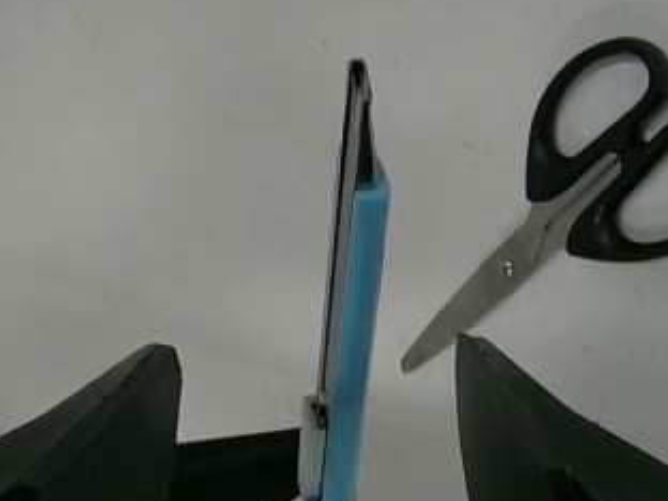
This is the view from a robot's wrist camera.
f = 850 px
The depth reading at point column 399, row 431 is 13.6 inches.
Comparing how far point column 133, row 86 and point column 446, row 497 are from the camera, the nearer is point column 446, row 497.
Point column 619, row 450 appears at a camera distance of 3.6 inches.
